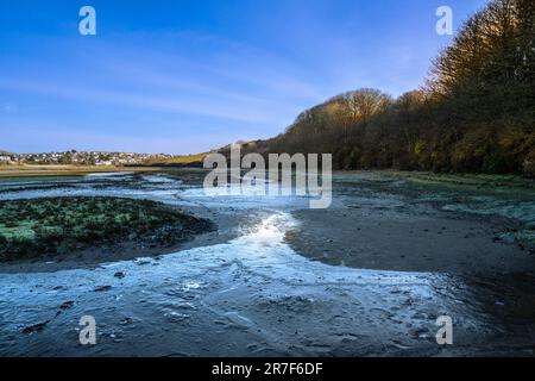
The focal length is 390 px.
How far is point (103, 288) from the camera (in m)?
7.492
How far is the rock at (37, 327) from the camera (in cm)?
564.1
